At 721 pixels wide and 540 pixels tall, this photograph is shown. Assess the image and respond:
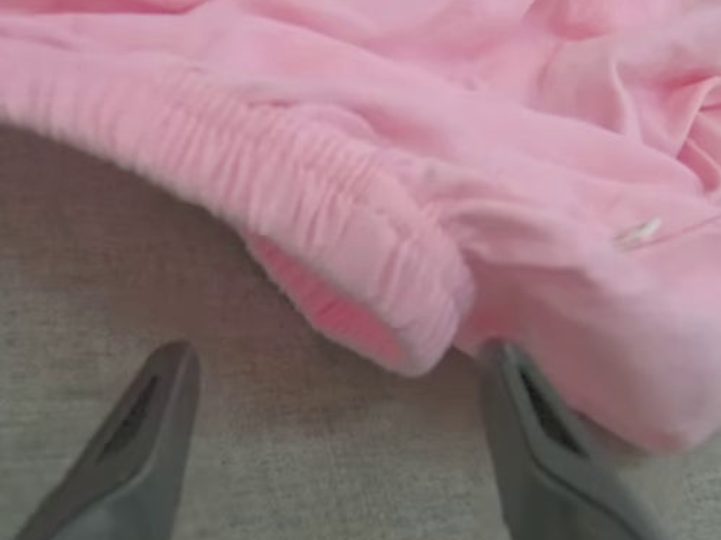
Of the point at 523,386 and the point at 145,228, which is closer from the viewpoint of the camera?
the point at 523,386

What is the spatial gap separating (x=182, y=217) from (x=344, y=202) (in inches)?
2.29

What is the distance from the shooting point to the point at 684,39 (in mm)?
253

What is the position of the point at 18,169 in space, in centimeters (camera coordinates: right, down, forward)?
(-7.0, -2.1, 14.0)

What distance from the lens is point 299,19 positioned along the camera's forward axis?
18.6 cm

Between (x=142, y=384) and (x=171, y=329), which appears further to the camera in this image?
(x=171, y=329)

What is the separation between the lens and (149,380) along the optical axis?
9.6 cm

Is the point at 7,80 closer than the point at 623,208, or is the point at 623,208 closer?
the point at 7,80

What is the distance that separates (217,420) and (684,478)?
0.125 meters

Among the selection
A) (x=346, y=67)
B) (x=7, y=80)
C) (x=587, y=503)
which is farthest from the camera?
(x=346, y=67)

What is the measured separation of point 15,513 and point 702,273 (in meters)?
0.178

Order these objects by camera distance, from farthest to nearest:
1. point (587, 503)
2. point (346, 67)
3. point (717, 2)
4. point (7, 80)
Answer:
point (717, 2), point (346, 67), point (7, 80), point (587, 503)

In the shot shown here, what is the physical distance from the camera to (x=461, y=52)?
0.221m

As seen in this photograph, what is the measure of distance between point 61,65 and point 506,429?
90 mm

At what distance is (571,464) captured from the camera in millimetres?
82

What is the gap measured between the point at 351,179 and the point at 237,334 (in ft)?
0.166

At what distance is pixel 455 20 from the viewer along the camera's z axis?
0.218 m

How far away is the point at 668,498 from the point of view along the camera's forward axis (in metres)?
0.176

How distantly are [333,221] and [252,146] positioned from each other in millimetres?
17

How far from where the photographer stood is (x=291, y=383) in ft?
0.470

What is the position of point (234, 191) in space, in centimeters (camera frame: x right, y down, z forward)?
(-1.9, -1.2, 10.6)

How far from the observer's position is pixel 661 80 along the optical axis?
24.9 centimetres

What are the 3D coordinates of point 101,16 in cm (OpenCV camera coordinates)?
(-5.7, -5.6, 15.2)
